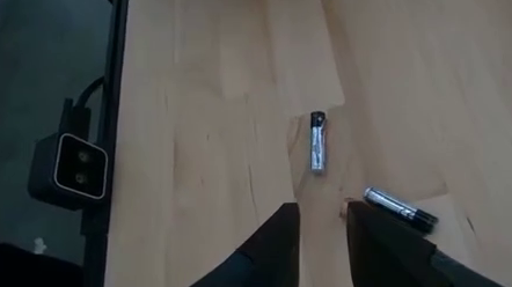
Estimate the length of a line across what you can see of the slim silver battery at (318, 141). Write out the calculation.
Actual size ≈ 4.4 cm
Edge pixels: (318, 111), (318, 174)
Size in pixels = 174 - 111 = 63 px
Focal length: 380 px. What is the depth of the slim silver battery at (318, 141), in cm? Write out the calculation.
Depth = focal length * actual size / size in pixels = 380 * 4.4 / 63 = 26.5 cm
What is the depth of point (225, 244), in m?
0.249
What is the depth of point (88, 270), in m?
0.273
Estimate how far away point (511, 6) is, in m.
0.251
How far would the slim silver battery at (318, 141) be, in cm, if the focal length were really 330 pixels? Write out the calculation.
Depth = focal length * actual size / size in pixels = 330 * 4.4 / 63 = 23.0 cm
